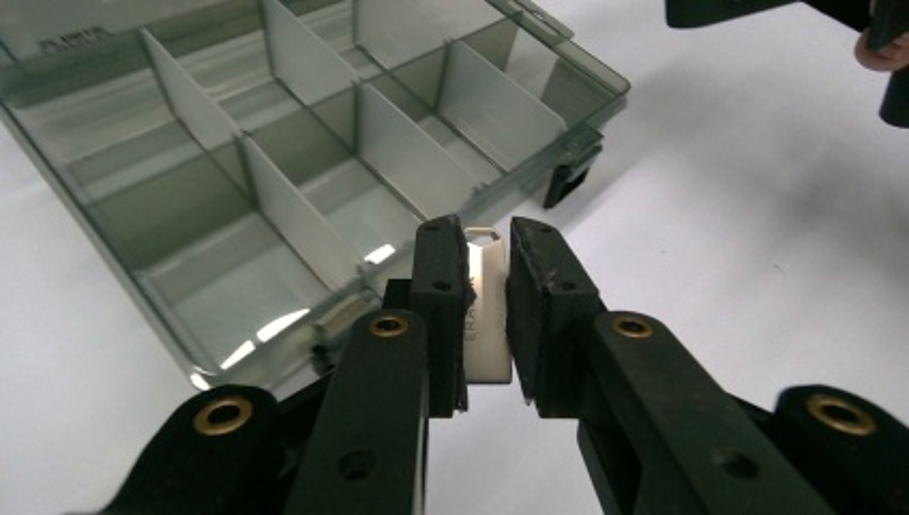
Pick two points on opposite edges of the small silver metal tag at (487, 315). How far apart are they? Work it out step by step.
Real span ≈ 3.4 cm
Endpoints: (487, 228), (487, 383)
Span in the image = 383 - 228 = 155 px
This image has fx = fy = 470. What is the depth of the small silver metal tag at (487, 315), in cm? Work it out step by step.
Depth = focal length · real span / span in the image = 470 · 3.4 / 155 = 10.3 cm
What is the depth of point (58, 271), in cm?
15.8
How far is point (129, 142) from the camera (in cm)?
18.8
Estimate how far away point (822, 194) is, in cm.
25.5
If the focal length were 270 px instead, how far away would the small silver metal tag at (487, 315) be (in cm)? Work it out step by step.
Depth = focal length · real span / span in the image = 270 · 3.4 / 155 = 5.9 cm
